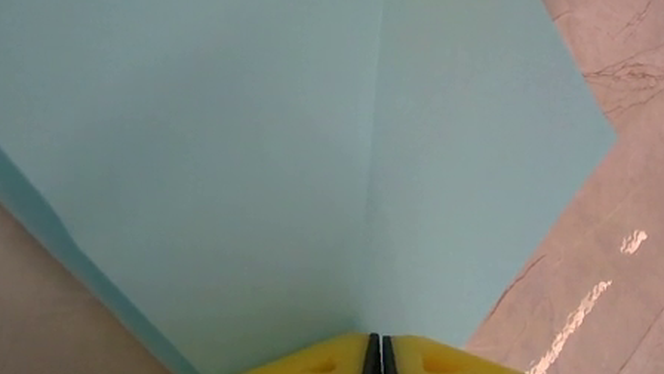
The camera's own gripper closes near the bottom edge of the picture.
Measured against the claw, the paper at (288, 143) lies left.
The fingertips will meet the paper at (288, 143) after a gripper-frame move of 1.4 cm to the left, 3.4 cm up and 1.2 cm forward.
